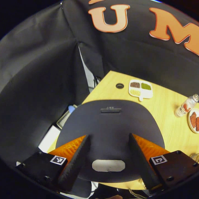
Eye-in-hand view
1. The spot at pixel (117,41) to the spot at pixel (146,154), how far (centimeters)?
Approx. 66.6 centimeters.
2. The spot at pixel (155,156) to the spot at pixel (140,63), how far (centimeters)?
Approx. 61.3 centimeters.
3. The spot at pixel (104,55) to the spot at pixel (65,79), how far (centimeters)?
Approx. 45.4 centimeters.
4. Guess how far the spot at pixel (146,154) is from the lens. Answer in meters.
Approx. 0.074 meters.
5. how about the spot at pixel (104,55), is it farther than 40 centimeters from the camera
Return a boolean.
True
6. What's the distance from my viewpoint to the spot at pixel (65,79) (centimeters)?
Approx. 81.8 centimeters.
